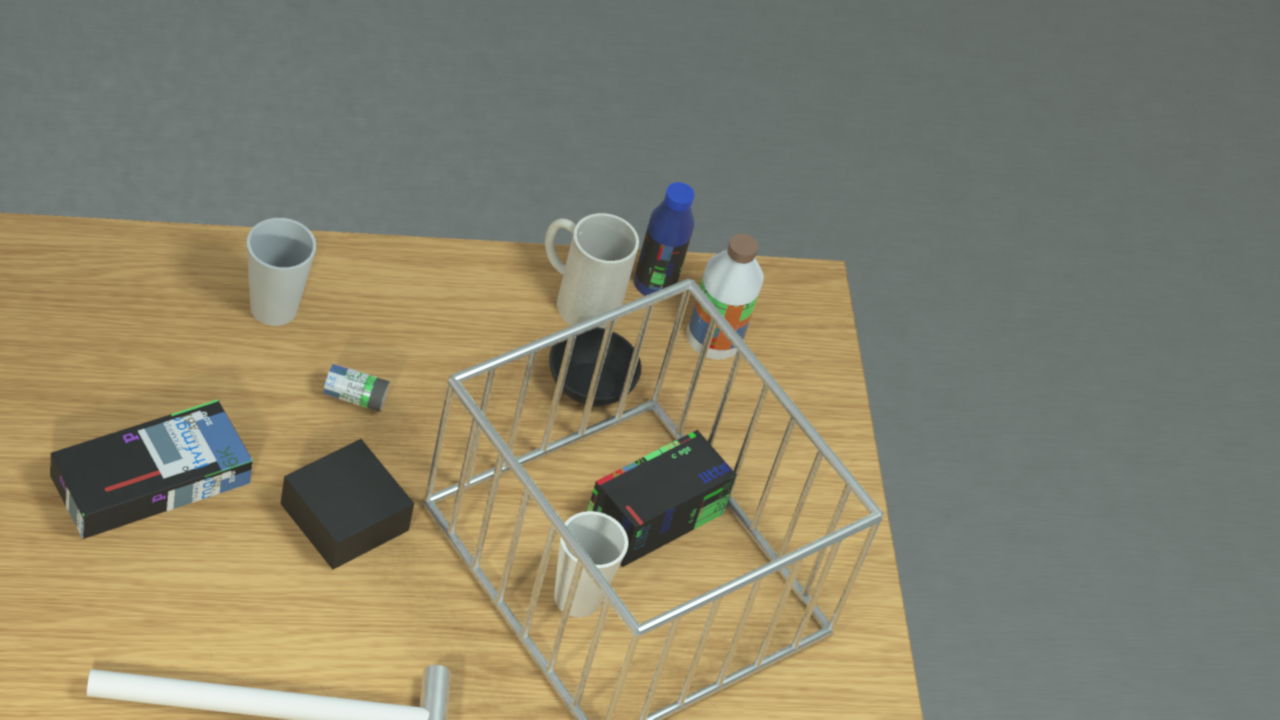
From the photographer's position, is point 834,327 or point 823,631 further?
point 834,327

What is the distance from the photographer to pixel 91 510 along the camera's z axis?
258.1cm

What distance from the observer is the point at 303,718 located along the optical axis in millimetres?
2510

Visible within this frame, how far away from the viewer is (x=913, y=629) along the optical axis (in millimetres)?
3853

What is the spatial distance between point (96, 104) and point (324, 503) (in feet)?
5.74

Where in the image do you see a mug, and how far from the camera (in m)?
(593, 265), 2.807 m

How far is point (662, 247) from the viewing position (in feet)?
9.41

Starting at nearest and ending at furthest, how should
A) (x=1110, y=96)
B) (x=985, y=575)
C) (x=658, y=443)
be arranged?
(x=658, y=443) → (x=985, y=575) → (x=1110, y=96)

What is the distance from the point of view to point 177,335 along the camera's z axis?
2.78 meters

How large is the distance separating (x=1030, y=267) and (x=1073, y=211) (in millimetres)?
161

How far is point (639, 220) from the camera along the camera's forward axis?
13.958 feet

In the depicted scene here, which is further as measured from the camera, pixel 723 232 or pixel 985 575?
pixel 723 232

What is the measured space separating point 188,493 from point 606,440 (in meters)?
0.44

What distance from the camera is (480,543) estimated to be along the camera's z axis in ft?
8.60

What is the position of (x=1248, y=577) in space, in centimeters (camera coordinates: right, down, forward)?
(90.5, 32.3, 402.5)

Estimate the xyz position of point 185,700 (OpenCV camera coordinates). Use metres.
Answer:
(-0.419, 0.314, 2.493)

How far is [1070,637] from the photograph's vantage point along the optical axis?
153.34 inches

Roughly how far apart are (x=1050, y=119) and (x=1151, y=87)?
222 millimetres

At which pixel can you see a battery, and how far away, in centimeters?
[356,387], 274.5 centimeters
